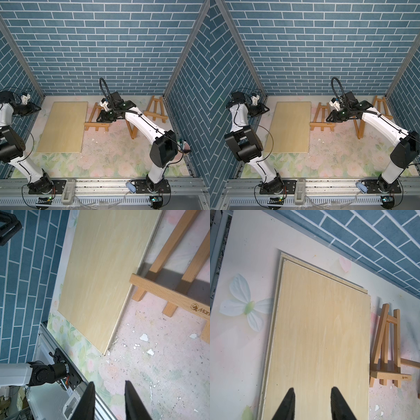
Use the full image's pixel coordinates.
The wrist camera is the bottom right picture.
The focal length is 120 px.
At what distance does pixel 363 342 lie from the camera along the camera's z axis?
38.0cm

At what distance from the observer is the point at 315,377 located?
0.28 m

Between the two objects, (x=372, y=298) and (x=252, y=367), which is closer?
(x=252, y=367)

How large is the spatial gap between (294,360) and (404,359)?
45.5cm

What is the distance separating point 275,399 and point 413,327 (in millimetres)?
650

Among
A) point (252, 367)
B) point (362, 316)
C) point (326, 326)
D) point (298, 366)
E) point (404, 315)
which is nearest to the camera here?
point (252, 367)

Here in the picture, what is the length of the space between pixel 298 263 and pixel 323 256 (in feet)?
0.31

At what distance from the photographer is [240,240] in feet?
0.86

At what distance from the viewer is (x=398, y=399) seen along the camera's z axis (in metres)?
0.45

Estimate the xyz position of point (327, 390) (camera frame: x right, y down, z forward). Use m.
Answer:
(0.031, 0.181, 0.291)

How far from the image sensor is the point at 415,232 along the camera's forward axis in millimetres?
341

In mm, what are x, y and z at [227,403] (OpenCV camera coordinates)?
(-163, 154, 206)

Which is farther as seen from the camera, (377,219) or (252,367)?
(377,219)

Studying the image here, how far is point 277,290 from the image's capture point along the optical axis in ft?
0.91

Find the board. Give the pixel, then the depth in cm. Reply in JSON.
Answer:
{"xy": [320, 337], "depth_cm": 30.5}

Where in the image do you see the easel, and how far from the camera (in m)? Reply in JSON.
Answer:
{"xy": [385, 352], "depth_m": 0.428}

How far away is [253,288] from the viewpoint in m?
0.26

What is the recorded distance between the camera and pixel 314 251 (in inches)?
13.72

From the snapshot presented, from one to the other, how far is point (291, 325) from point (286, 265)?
0.14 metres
